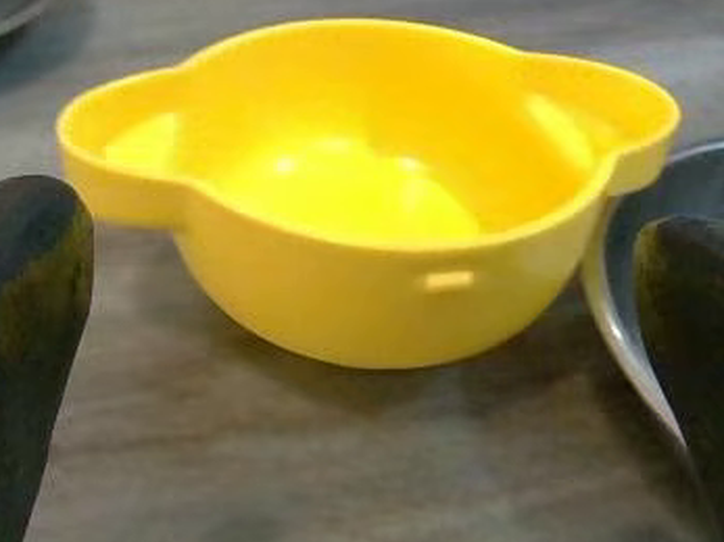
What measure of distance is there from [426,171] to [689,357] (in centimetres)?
15.8

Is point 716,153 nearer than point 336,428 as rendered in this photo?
No

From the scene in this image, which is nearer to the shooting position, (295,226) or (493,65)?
(295,226)

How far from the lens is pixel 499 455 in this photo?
0.193 meters

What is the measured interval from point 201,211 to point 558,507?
96 mm

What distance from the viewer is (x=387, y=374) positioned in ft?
0.684

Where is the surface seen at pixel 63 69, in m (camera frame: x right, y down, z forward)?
(-0.118, -0.079, 0.323)

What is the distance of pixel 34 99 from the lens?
304 mm

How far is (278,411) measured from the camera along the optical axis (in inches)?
7.81

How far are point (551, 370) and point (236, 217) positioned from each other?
94 millimetres

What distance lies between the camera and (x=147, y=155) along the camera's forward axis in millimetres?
197

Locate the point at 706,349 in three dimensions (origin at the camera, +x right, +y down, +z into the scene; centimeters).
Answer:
(3.5, 0.8, 8.9)

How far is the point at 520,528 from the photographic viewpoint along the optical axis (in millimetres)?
180

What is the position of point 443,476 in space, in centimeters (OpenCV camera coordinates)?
(1.7, 4.4, 18.9)

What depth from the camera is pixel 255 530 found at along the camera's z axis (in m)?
0.175

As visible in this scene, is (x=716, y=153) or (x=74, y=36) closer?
(x=716, y=153)

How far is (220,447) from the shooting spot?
0.190 meters

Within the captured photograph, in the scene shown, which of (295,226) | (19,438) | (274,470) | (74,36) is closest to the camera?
(19,438)

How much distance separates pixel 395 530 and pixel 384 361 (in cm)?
3.4

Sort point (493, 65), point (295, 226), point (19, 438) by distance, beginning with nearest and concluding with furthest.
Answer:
point (19, 438)
point (295, 226)
point (493, 65)

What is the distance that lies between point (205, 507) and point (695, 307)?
118 millimetres

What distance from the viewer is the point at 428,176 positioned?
0.246 meters

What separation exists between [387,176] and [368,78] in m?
0.029
